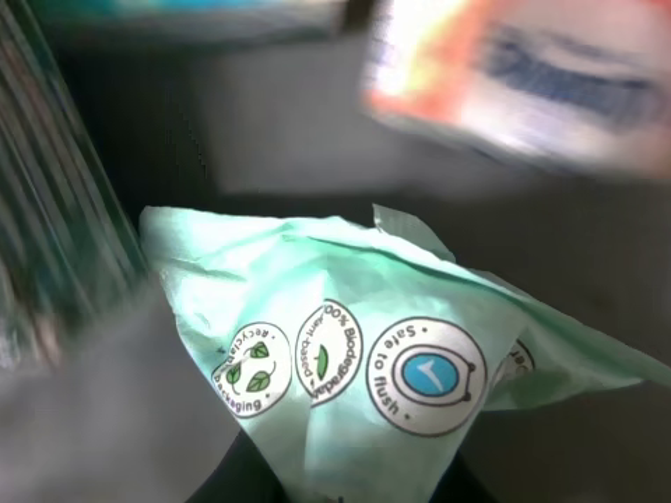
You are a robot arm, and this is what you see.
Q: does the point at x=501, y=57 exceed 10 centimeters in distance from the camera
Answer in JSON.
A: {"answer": false}
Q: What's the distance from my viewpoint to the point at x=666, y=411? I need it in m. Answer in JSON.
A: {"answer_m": 0.115}
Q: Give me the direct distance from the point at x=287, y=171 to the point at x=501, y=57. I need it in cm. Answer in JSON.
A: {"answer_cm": 4.8}
